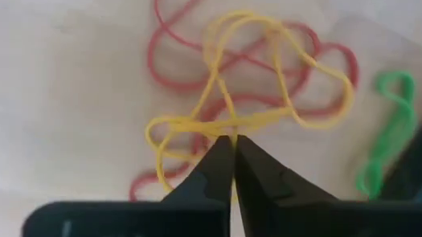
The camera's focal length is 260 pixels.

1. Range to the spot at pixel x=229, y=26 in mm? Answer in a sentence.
From where the picture was taken, the spot at pixel x=229, y=26 is about 114 millimeters away.
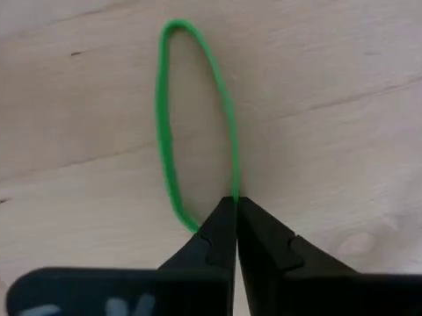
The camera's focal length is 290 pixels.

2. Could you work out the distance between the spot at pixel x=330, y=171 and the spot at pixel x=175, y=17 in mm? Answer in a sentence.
The direct distance between the spot at pixel x=330, y=171 and the spot at pixel x=175, y=17 works out to 74 millimeters.
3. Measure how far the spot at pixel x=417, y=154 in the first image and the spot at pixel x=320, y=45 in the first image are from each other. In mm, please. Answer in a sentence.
The distance of the spot at pixel x=417, y=154 in the first image from the spot at pixel x=320, y=45 in the first image is about 91 millimeters.
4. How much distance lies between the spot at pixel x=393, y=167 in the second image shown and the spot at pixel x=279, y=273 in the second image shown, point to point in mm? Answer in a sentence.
A string stretched from the spot at pixel x=393, y=167 in the second image shown to the spot at pixel x=279, y=273 in the second image shown would measure 71 millimeters.
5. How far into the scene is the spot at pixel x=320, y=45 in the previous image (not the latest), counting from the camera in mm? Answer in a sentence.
The spot at pixel x=320, y=45 in the previous image (not the latest) has a depth from the camera of 125 millimeters.
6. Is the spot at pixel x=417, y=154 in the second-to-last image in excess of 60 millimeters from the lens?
Yes.
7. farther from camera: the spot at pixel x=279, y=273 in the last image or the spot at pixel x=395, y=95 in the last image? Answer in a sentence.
Comparing the spot at pixel x=395, y=95 in the last image and the spot at pixel x=279, y=273 in the last image, the more distant object is the spot at pixel x=395, y=95 in the last image.
